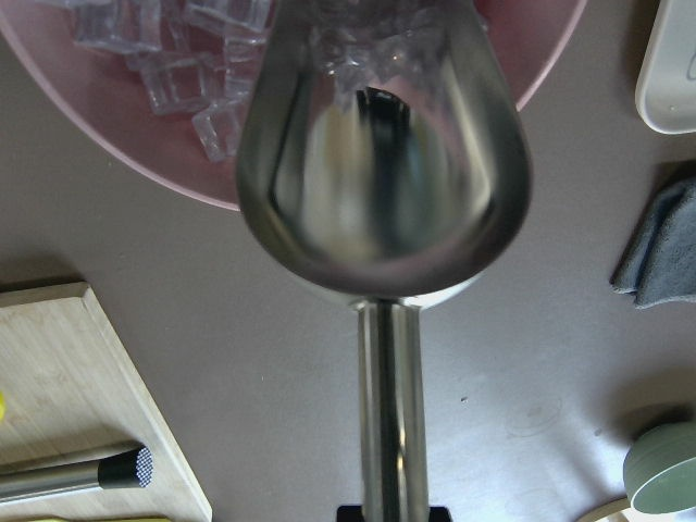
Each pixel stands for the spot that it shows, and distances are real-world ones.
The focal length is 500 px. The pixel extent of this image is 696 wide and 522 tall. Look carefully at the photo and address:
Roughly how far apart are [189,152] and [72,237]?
15.2cm

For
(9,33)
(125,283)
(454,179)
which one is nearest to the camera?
(454,179)

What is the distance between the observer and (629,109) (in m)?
0.31

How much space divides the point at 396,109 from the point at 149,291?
0.28m

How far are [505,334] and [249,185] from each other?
345mm

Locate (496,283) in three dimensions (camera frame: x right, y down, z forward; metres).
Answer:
(0.114, 0.019, 0.391)

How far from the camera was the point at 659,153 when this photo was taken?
0.34 metres

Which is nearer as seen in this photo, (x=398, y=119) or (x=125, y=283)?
(x=398, y=119)

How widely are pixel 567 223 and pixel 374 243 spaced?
0.950 ft

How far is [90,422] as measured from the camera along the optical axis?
40.4 cm

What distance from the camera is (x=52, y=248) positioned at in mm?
319

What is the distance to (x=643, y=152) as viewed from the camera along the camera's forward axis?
1.097 ft

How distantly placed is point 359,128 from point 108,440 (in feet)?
1.33

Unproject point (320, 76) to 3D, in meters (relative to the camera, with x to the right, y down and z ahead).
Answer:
(-0.007, -0.047, 0.129)

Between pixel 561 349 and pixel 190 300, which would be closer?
pixel 190 300

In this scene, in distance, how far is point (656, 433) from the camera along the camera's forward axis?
0.55 m

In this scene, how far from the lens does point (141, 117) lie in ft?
0.67

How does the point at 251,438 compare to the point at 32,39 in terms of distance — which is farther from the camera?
the point at 251,438

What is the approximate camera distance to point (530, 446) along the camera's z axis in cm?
55.2

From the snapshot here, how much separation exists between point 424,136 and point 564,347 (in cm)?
39.0

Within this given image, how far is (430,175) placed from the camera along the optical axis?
0.393 feet

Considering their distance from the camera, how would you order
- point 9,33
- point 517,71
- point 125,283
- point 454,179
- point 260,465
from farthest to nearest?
point 260,465, point 125,283, point 517,71, point 9,33, point 454,179

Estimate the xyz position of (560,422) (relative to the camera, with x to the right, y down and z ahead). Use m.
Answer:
(0.223, 0.172, 0.530)
